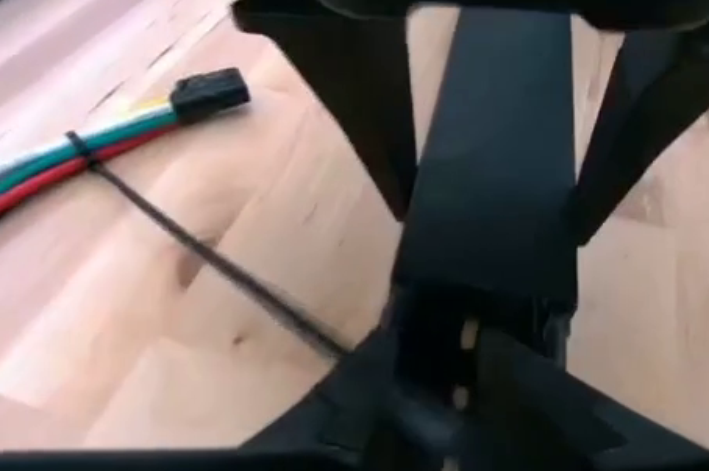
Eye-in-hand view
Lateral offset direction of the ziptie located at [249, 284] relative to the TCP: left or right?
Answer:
left
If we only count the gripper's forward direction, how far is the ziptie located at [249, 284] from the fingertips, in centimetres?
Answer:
8.2 cm
